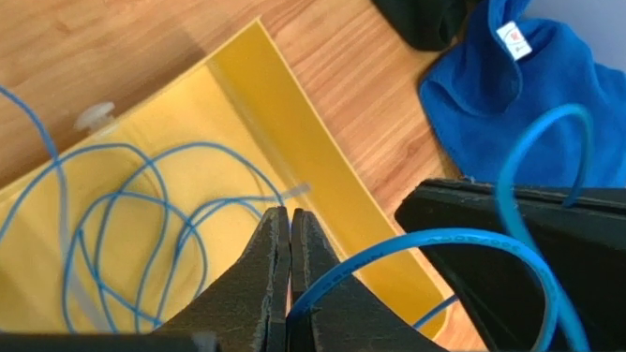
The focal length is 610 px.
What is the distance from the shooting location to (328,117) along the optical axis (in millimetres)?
396

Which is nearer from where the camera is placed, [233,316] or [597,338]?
[233,316]

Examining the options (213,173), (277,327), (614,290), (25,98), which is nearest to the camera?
(277,327)

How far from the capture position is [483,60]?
449 millimetres

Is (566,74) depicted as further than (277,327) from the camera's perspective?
Yes

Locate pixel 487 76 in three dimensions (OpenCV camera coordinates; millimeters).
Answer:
(128, -73, 448)

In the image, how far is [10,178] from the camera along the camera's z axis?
28.8 centimetres

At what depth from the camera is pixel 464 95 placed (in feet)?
1.474

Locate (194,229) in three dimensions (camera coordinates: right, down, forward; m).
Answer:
(-0.065, 0.029, 0.332)

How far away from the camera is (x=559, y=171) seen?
436mm

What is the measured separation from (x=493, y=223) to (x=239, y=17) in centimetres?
26.2

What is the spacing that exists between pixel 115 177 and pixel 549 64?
0.324 m

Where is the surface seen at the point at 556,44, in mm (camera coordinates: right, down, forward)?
(186, -101, 467)

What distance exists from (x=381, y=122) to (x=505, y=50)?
0.100 m

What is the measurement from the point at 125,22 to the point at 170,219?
0.368ft

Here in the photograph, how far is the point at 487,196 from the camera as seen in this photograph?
159 mm

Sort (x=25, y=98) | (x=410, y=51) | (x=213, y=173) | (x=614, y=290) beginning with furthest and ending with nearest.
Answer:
1. (x=410, y=51)
2. (x=213, y=173)
3. (x=25, y=98)
4. (x=614, y=290)

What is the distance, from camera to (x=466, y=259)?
16.2 centimetres

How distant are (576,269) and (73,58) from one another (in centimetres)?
26.7

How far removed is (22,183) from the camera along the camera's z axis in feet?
0.918

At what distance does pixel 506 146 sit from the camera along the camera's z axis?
1.436 feet

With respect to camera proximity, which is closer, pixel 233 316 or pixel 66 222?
pixel 233 316

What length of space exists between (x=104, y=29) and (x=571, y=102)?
326mm
